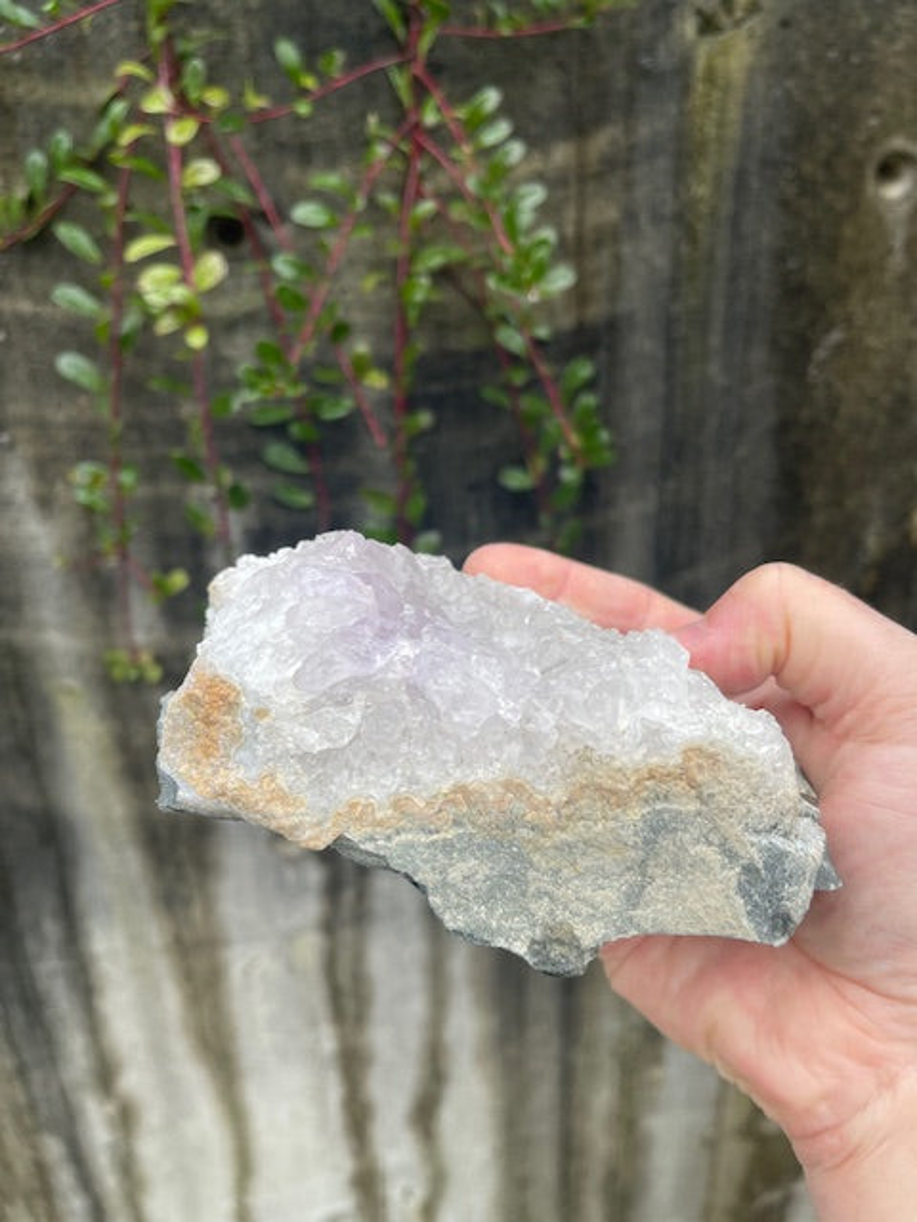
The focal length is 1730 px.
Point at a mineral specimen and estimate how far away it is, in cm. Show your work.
Position in the image: (491, 755)
Opposite edges: (199, 652), (835, 881)
Size in pixels = √((835 − 199)² + (881 − 652)²) = 676 px
True size ≈ 13.0 cm
Depth = focal length × true size ÷ size in pixels = 1730 × 13.0 ÷ 676 = 33.3 cm
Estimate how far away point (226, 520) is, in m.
0.433
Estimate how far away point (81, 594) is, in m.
0.439
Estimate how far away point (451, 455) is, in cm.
43.8
